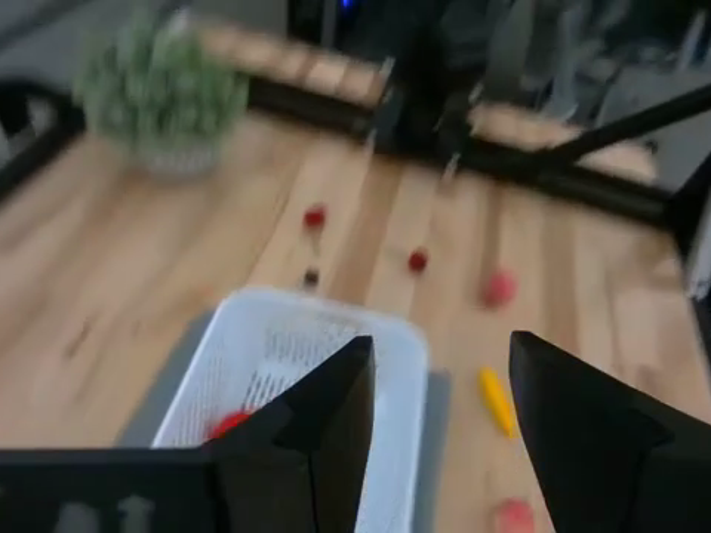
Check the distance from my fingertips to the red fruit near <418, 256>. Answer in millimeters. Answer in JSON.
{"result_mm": 385}
